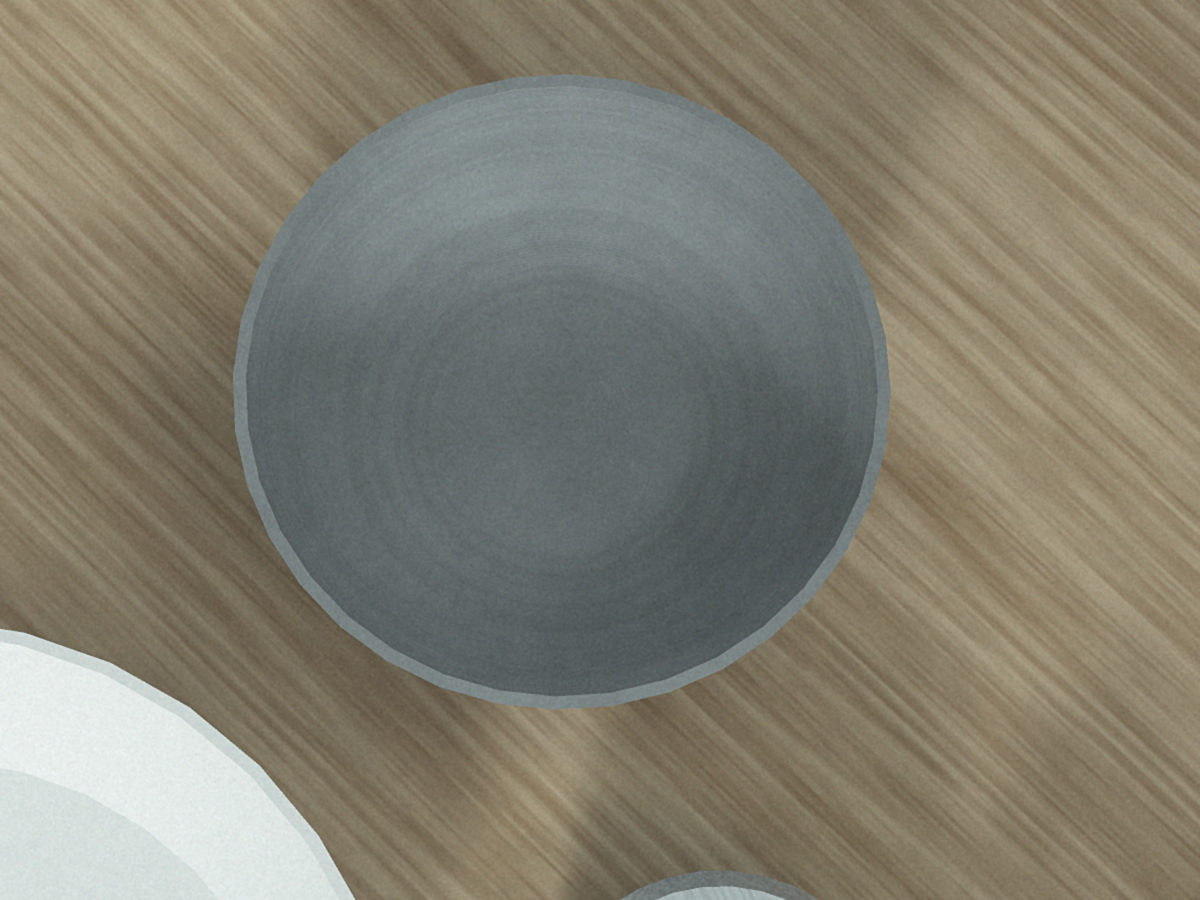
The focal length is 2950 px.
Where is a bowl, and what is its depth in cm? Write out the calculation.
Pixel: (561, 391)
Endpoints: (234, 412), (888, 371)
Apparent size = √((888 − 234)² + (412 − 371)²) = 655 px
True size ≈ 15.3 cm
Depth = focal length × true size ÷ apparent size = 2950 × 15.3 ÷ 655 = 68.9 cm
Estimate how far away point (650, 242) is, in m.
0.733
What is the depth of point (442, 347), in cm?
73.3
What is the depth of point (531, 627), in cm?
70.7
